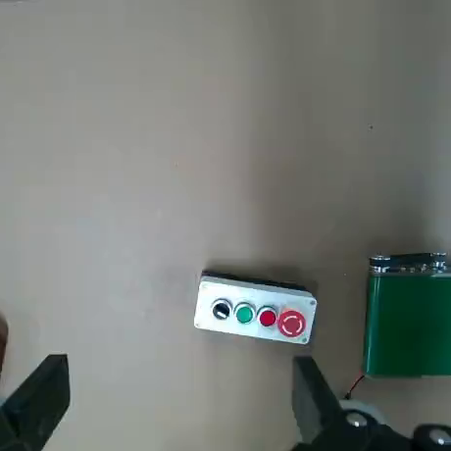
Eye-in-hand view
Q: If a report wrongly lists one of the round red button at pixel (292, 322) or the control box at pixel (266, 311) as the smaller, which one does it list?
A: the control box
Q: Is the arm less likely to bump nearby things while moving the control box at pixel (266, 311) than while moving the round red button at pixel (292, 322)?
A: no
